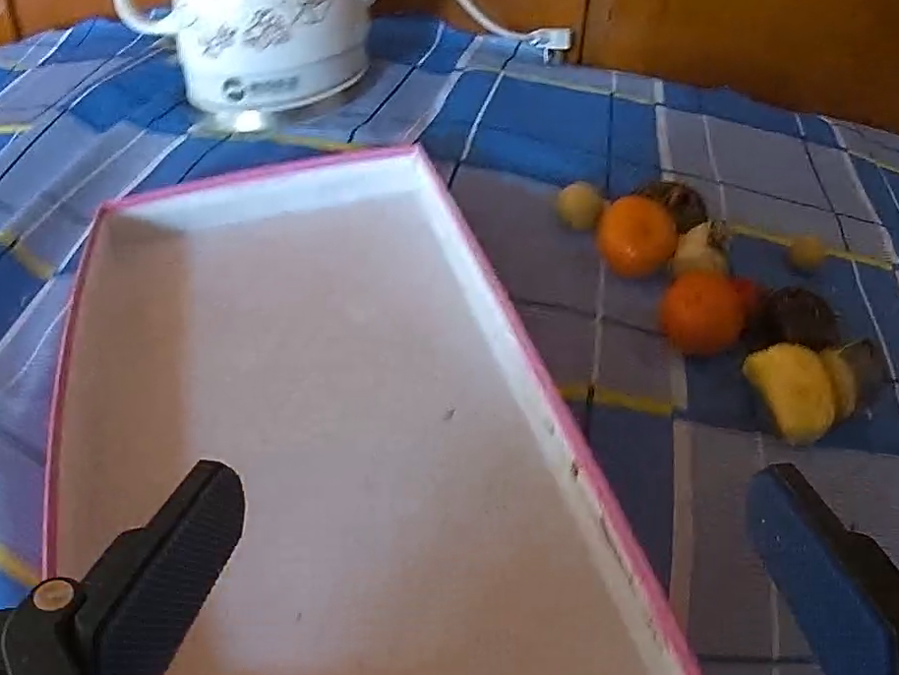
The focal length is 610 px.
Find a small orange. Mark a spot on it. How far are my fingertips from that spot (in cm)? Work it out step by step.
Where the fingertips would meet: pixel (492, 445), depth ≈ 13.1 cm
Small orange: pixel (637, 238), depth ≈ 29.7 cm
Ahead = object depth - fingertip depth = 29.7 - 13.1 = 16.6 cm
Right of the fingertips ≈ 7.2 cm
Down from the fingertips ≈ -5.9 cm
Total distance = sqrt(ahead^2 + right^2 + down^2) = sqrt(16.6^2 + 7.2^2 + (-5.9)^2) = 19.0 cm
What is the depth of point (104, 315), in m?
0.252
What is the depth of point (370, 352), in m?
0.258
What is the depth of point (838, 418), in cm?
24.2
